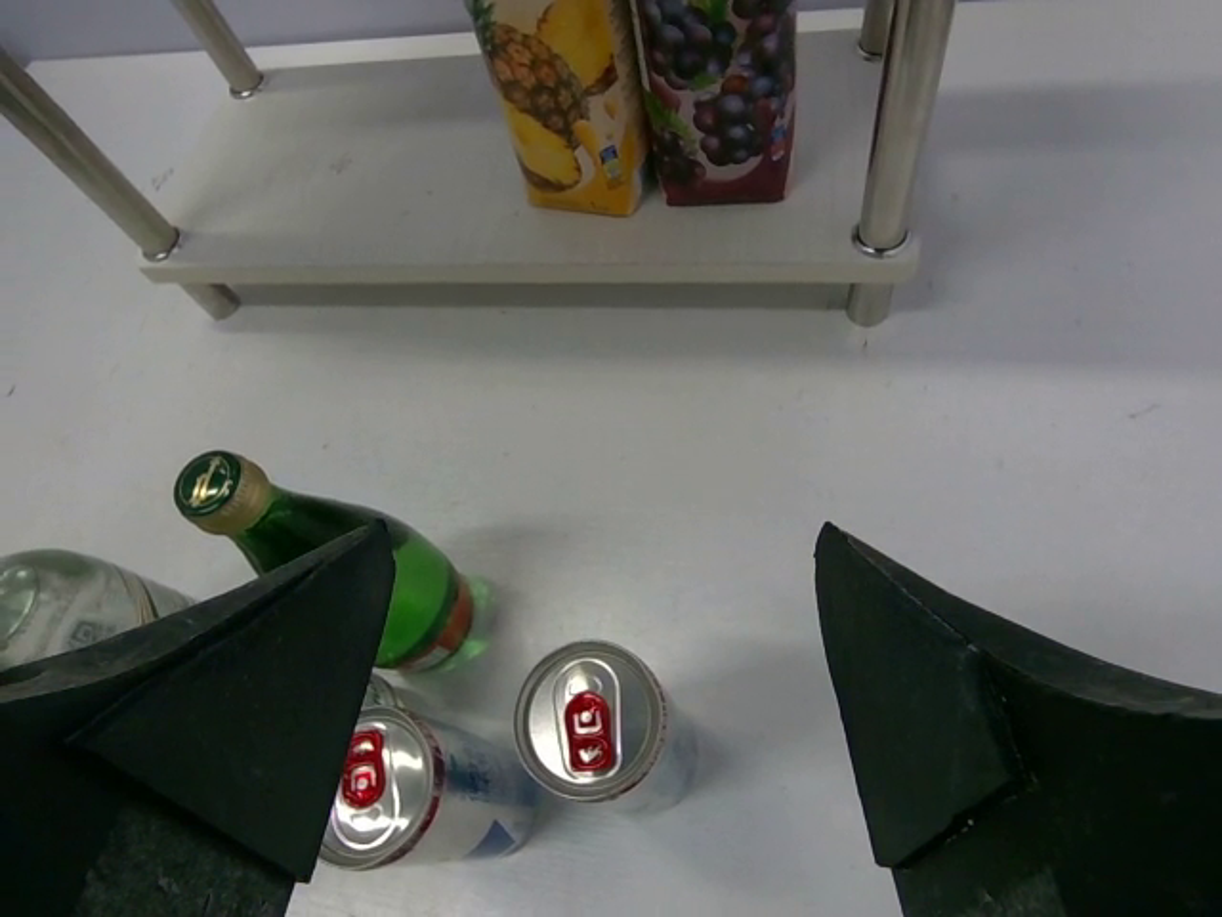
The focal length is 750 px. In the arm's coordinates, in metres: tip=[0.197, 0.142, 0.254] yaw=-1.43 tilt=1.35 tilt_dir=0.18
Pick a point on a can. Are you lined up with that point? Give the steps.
Can: pixel (600, 734)
Going straight down, the gripper lands at: (717, 723)
Error right in the image ≈ -0.027 m
Error up in the image ≈ -0.020 m
Image right, in the arm's axes = (cos(yaw), sin(yaw)) = (cos(-1.43), sin(-1.43)) = (0.140, -0.990)
Image up, in the arm's axes = (-sin(yaw), cos(yaw)) = (0.990, 0.140)
Move = error right · image right + error up · image up = -0.027 · (0.140, -0.990) + (-0.020) · (0.990, 0.140) = (-0.024, 0.024) m
Target = tip + move = (0.197, 0.142) + (-0.024, 0.024) = (0.173, 0.166) m
Distance to move = √((-0.024)² + 0.024²) = 0.034 m
Lined up (within 0.02 m)? 0.034 ≥ 0.02, so no
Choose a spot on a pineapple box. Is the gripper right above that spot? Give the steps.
Pineapple box: pixel (562, 56)
Going straight down, the gripper lands at: (717, 723)
Error right in the image ≈ -0.044 m
Error up in the image ≈ 0.277 m
Image right, in the arm's axes = (cos(yaw), sin(yaw)) = (cos(-1.43), sin(-1.43)) = (0.140, -0.990)
Image up, in the arm's axes = (-sin(yaw), cos(yaw)) = (0.990, 0.140)
Move = error right · image right + error up · image up = -0.044 · (0.140, -0.990) + 0.277 · (0.990, 0.140) = (0.268, 0.082) m
Target = tip + move = (0.197, 0.142) + (0.268, 0.082) = (0.465, 0.224) m
Distance to move = √(0.268² + 0.082²) = 0.280 m
Lined up (within 0.02 m)? 0.280 ≥ 0.02, so no
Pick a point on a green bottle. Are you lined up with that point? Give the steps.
Green bottle: pixel (226, 495)
Going straight down, the gripper lands at: (717, 723)
Error right in the image ≈ -0.145 m
Error up in the image ≈ 0.051 m
Image right, in the arm's axes = (cos(yaw), sin(yaw)) = (cos(-1.43), sin(-1.43)) = (0.140, -0.990)
Image up, in the arm's axes = (-sin(yaw), cos(yaw)) = (0.990, 0.140)
Move = error right · image right + error up · image up = -0.145 · (0.140, -0.990) + 0.051 · (0.990, 0.140) = (0.030, 0.151) m
Target = tip + move = (0.197, 0.142) + (0.030, 0.151) = (0.227, 0.293) m
Distance to move = √(0.030² + 0.151²) = 0.154 m
Lined up (within 0.02 m)? 0.154 ≥ 0.02, so no
